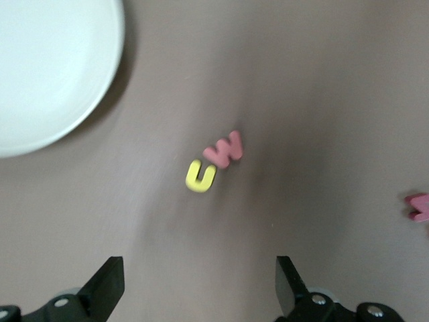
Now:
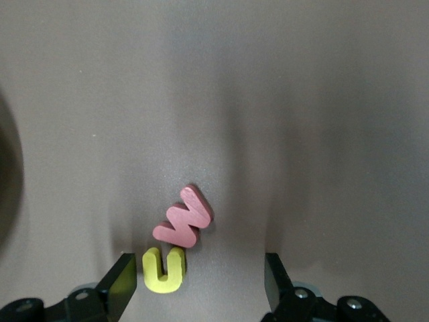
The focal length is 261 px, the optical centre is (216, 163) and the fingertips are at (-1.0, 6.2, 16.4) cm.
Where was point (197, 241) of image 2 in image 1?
[226, 167]
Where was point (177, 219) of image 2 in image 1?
[222, 148]
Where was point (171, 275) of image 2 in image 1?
[204, 181]
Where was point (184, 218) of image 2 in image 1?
[226, 149]
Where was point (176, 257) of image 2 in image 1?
[212, 171]
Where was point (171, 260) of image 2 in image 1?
[208, 171]
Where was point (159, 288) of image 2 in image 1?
[193, 186]
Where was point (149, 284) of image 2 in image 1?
[187, 181]
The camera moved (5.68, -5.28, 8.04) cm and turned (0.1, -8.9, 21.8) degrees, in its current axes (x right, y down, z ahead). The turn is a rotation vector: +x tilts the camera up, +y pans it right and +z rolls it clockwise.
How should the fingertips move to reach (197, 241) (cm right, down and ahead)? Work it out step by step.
Match in image 1: (226, 167)
Lens distortion: small
With the camera's turn undone = (226, 167) rotated by (-0.1, 8.9, -21.8) degrees = (267, 156)
Parallax in y = 156 − 241 = -85 px
Pixels from centre = 156 − 163 = -7 px
Depth = (focal length × move down − pixels from centre × move ahead) ÷ parallax = (261 × (-5.28) − (-7) × 8.04) ÷ (-85) = (-1378.08 − (-56.28)) ÷ (-85) = -1321.8 ÷ (-85) = 15.6 cm
Right of the camera = (x − centre x) × depth ÷ focal length = (197 − 216) × 15.6 ÷ 261 = -1.1 cm
Down from the camera = (y − centre y) × depth ÷ focal length = (241 − 163) × 15.6 ÷ 261 = 4.7 cm
From the fingertips = (right, down, depth) − fingertips = (-1.1, 4.7, 15.6) − (-1.0, 6.2, 16.4) = (-0.1, -1.5, -0.8) cm
Between the fingers? maybe
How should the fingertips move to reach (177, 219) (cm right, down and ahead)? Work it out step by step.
Match in image 1: (222, 148)
Lens distortion: small
With the camera's turn undone = (222, 148) rotated by (-0.1, 8.9, -21.8) degrees = (256, 139)
Parallax in y = 139 − 219 = -80 px
Pixels from centre = 139 − 163 = -24 px
Depth = (focal length × move down − pixels from centre × move ahead) ÷ parallax = (261 × (-5.28) − (-24) × 8.04) ÷ (-80) = (-1378.08 − (-192.96)) ÷ (-80) = -1185.12 ÷ (-80) = 14.8 cm
Right of the camera = (x − centre x) × depth ÷ focal length = (177 − 216) × 14.8 ÷ 261 = -2.2 cm
Down from the camera = (y − centre y) × depth ÷ focal length = (219 − 163) × 14.8 ÷ 261 = 3.2 cm
From the fingertips = (right, down, depth) − fingertips = (-2.2, 3.2, 14.8) − (-1.0, 6.2, 16.4) = (-1.2, -3.0, -1.6) cm
Between the fingers? no
